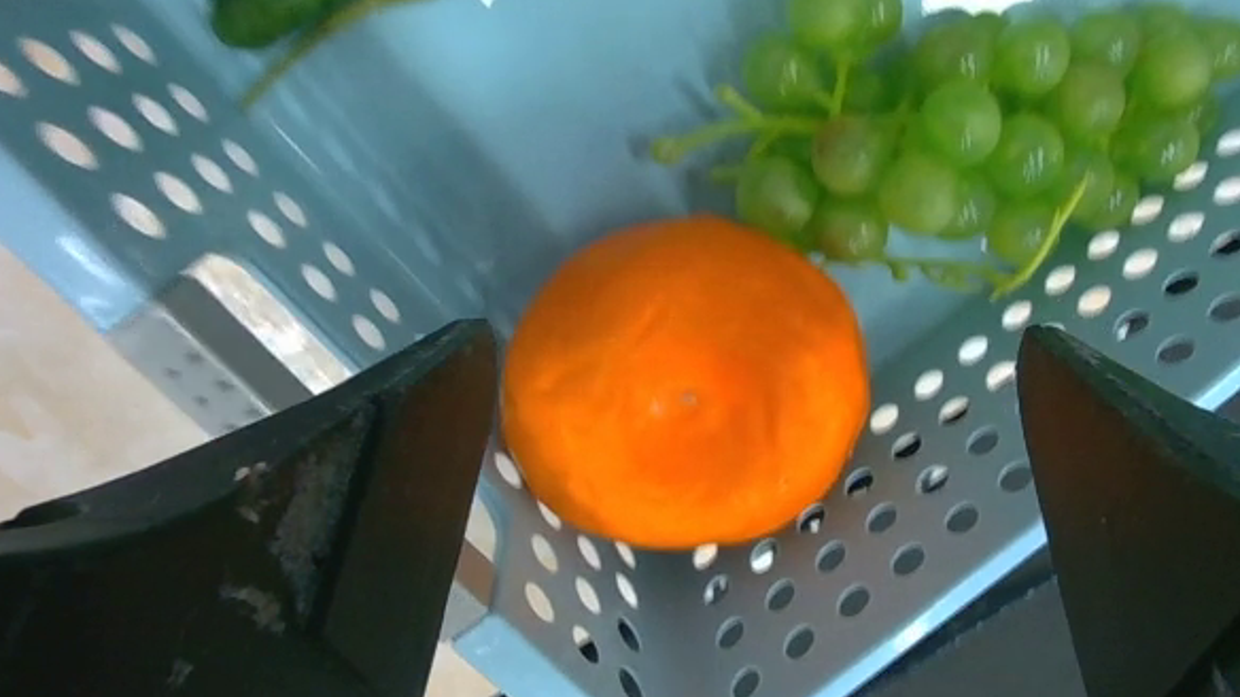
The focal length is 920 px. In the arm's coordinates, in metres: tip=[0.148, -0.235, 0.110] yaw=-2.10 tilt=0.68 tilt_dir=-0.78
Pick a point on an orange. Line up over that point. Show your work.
Orange: at (686, 396)
Spot straight below the gripper: (706, 279)
Offset right in the picture ≈ -0.005 m
Offset up in the picture ≈ -0.025 m
Picture right, in the arm's axes = (cos(yaw), sin(yaw)) = (cos(-2.10), sin(-2.10)) = (-0.505, -0.863)
Picture up, in the arm's axes = (-sin(yaw), cos(yaw)) = (0.863, -0.505)
Move = offset right × picture right + offset up × picture up = -0.005 × (-0.505, -0.863) + (-0.025) × (0.863, -0.505) = (-0.019, 0.017) m
New position = tip + move = (0.148, -0.235) + (-0.019, 0.017) = (0.129, -0.218) m
Distance to move = √((-0.019)² + 0.017²) = 0.025 m
Lined up already (within 0.02 m)? 0.025 ≥ 0.02, so no
